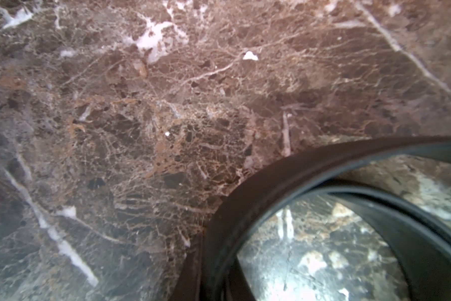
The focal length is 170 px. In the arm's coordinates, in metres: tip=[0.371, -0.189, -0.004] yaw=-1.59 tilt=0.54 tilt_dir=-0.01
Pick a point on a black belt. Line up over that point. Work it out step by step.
Black belt: at (215, 272)
Where the gripper would land: (211, 242)
Error right in the picture ≈ 0.001 m
Error up in the picture ≈ 0.000 m
Picture right, in the arm's axes = (cos(yaw), sin(yaw)) = (cos(-1.59), sin(-1.59)) = (-0.019, -1.000)
Picture up, in the arm's axes = (-sin(yaw), cos(yaw)) = (1.000, -0.019)
Move = error right * picture right + error up * picture up = 0.001 * (-0.019, -1.000) + 0.000 * (1.000, -0.019) = (0.000, -0.001) m
Goal = tip + move = (0.371, -0.189) + (0.000, -0.001) = (0.371, -0.190) m
Length of the move = sqrt(0.000^2 + (-0.001)^2) = 0.001 m
Lined up before the move (within 0.02 m)? 0.001 < 0.02, so yes
